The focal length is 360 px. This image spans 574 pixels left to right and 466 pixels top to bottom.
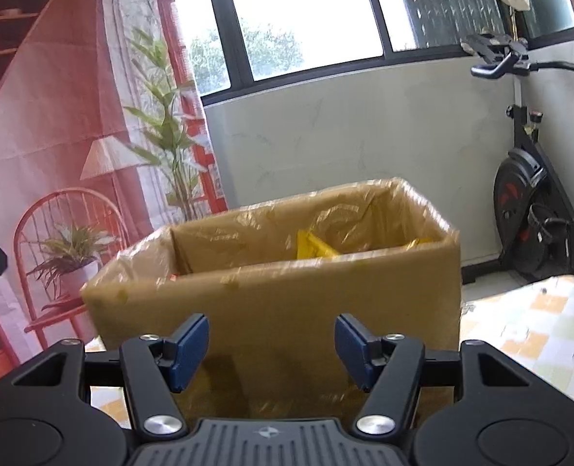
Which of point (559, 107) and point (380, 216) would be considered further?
point (559, 107)

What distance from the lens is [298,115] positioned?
159.2 centimetres

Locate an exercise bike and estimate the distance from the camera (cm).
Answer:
(529, 181), 108.7 cm

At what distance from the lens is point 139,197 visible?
1190mm

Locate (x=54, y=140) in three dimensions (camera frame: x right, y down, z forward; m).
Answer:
(-0.712, -0.286, 0.923)

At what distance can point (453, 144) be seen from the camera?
152.2cm

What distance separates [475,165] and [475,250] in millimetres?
427

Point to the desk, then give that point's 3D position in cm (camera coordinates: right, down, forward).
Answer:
(563, 337), at (35.9, 13.4, 35.4)

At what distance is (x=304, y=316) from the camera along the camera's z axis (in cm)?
24.1

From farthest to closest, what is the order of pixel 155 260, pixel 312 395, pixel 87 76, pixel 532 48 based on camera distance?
1. pixel 532 48
2. pixel 87 76
3. pixel 155 260
4. pixel 312 395

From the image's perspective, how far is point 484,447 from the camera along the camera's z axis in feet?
0.152

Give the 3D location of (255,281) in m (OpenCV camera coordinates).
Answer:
(-0.020, 0.032, 0.236)

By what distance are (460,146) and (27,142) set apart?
67.40 inches

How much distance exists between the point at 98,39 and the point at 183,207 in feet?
2.371

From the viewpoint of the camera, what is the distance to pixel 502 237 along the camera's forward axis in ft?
4.594

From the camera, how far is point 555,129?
3.929 feet

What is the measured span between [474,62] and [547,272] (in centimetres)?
98.3

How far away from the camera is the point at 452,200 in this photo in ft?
5.247

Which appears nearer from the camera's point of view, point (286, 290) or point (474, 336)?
point (286, 290)
